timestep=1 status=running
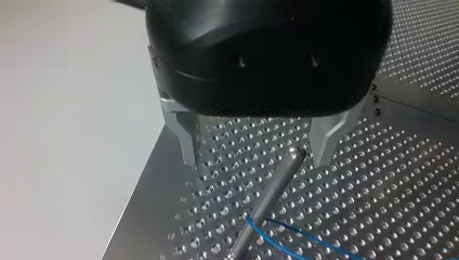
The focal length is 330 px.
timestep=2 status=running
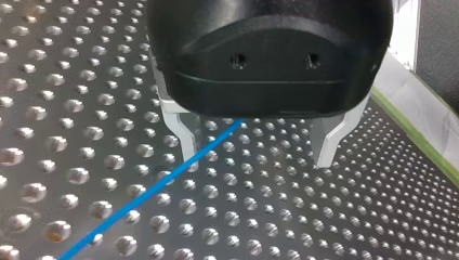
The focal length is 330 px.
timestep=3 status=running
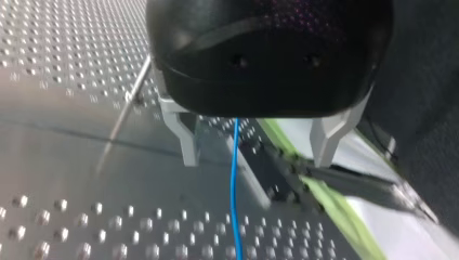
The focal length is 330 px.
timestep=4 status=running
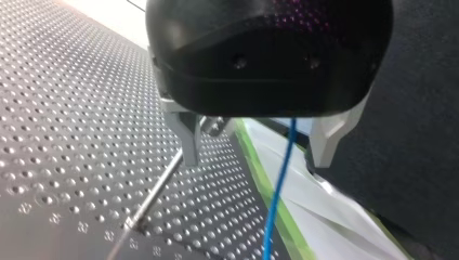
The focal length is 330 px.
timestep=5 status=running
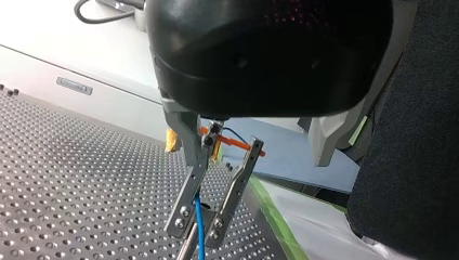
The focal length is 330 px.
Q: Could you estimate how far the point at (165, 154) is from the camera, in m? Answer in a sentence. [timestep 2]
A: It's 0.192 metres away.
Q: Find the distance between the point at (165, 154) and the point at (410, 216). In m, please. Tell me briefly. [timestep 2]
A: About 0.246 metres apart.
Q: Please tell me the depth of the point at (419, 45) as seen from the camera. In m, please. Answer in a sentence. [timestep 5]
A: It's 0.815 metres away.
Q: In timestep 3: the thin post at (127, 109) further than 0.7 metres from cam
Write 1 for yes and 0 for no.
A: 0
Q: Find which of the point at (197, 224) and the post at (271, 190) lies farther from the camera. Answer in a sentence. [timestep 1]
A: The point at (197, 224) is deeper.
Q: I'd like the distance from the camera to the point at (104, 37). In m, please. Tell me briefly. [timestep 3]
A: Somewhere near 0.412 metres.
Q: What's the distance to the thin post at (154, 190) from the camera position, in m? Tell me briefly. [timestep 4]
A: Maybe 0.267 metres.
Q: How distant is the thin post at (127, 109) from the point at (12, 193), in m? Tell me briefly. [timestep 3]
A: About 0.145 metres apart.
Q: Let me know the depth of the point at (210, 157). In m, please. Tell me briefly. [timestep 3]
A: Roughly 0.321 metres from the viewpoint.
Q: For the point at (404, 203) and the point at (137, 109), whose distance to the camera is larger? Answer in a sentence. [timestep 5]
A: That would be the point at (137, 109).
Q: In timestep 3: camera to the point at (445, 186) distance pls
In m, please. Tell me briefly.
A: Somewhere near 0.579 metres.
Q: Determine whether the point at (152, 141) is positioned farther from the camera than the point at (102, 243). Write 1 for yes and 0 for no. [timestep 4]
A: 1
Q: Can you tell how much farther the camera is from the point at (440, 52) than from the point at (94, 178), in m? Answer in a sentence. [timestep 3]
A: The gap is 0.433 metres.
